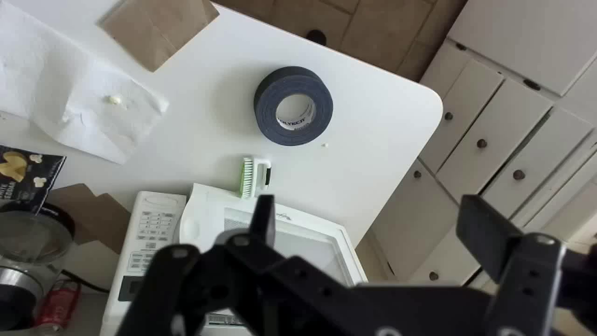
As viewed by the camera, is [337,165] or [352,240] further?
[352,240]

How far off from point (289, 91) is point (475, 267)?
0.884 meters

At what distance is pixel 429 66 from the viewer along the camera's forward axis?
5.516ft

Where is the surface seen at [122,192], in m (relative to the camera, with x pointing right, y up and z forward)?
(-0.386, -0.049, 0.740)

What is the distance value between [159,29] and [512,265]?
0.629 meters

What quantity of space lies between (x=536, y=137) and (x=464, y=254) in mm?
439

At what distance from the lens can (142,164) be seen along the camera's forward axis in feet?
2.341

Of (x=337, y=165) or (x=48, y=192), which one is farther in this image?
(x=337, y=165)

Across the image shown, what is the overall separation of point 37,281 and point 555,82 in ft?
4.646

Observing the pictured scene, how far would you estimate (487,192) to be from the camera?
46.13 inches

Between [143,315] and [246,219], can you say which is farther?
[246,219]

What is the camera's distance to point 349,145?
2.657 feet

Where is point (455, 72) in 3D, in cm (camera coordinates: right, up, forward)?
(66.8, 41.9, 148.4)

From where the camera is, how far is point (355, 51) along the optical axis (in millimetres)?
1625

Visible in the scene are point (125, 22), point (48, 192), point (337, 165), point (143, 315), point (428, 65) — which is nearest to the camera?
point (143, 315)

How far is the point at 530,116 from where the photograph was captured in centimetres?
110.5

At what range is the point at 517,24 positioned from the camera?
1256 millimetres

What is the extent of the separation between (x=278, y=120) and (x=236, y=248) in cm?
62.4

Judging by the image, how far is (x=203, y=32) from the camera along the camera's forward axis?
600mm

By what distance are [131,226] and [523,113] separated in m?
1.196

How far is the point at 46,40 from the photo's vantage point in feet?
1.806

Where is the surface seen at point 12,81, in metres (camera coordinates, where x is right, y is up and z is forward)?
(-0.480, 0.145, 0.569)

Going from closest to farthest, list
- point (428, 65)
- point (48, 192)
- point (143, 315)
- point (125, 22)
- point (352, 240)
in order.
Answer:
point (143, 315)
point (125, 22)
point (48, 192)
point (352, 240)
point (428, 65)
